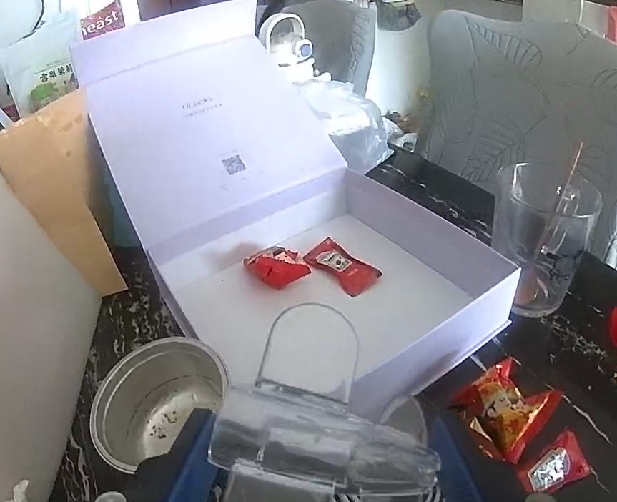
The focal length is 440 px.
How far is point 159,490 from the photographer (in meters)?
0.075

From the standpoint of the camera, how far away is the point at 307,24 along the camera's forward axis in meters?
0.859

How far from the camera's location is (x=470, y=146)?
0.644m

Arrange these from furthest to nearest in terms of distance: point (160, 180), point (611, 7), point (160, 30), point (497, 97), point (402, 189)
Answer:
point (611, 7), point (497, 97), point (402, 189), point (160, 30), point (160, 180)

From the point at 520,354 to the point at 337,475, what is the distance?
10.59 inches

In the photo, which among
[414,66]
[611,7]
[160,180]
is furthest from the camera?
[414,66]

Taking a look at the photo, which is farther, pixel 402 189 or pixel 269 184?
pixel 402 189

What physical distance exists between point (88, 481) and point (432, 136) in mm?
672

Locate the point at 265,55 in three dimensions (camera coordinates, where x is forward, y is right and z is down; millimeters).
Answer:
(495, -53, -238)

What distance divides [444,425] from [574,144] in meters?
0.568

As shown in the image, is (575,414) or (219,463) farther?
(575,414)

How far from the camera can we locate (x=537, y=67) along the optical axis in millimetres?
554

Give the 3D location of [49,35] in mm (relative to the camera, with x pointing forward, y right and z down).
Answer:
(601, -449, -386)

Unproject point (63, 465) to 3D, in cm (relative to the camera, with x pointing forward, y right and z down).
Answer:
(26.5, -18.8, 15.5)

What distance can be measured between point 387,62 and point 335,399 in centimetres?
240.6

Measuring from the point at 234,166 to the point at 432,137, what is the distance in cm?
40.5

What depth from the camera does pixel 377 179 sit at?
0.555m

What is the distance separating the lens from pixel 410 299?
369 millimetres

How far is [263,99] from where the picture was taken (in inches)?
18.25

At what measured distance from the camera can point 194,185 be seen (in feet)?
1.326

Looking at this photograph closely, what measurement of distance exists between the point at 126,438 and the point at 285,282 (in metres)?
0.190

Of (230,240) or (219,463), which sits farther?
(230,240)

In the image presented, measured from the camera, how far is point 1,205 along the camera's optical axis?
30.4 cm
